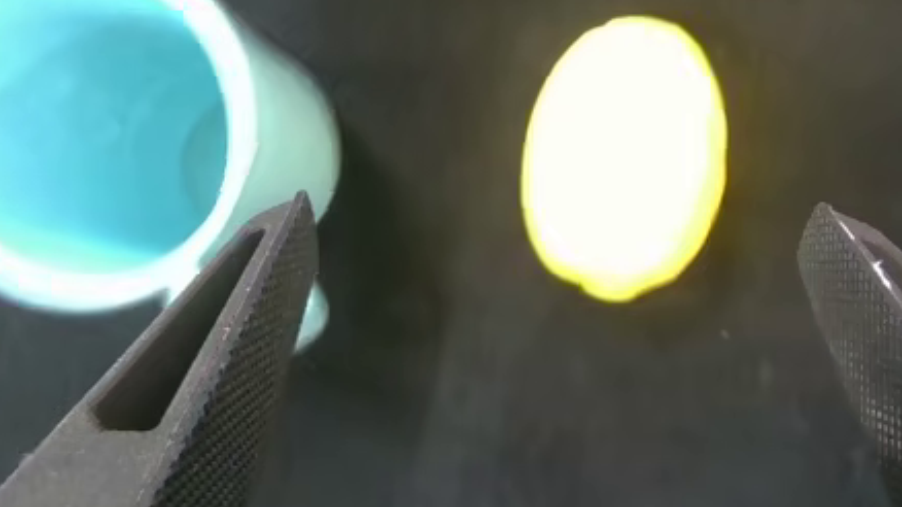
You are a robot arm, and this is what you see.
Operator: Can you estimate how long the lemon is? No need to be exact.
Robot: Somewhere around 8 centimeters.
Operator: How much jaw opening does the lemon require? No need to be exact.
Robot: About 6 centimeters, judging by the image.
